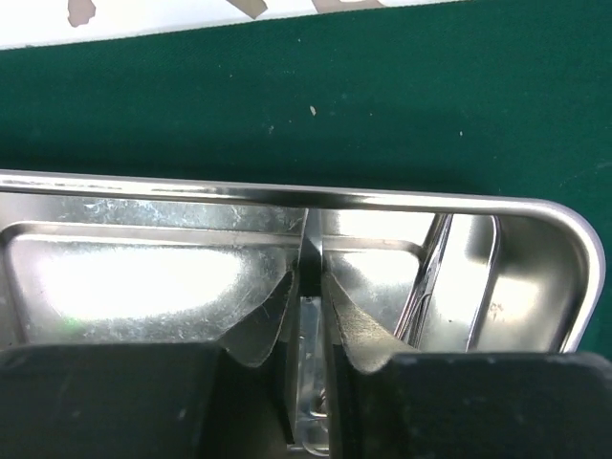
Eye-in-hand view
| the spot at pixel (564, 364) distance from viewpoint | 3.3 cm |
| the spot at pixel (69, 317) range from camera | 15.8 cm |
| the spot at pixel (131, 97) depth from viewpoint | 12.8 cm |
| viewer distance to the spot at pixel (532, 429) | 2.9 cm |
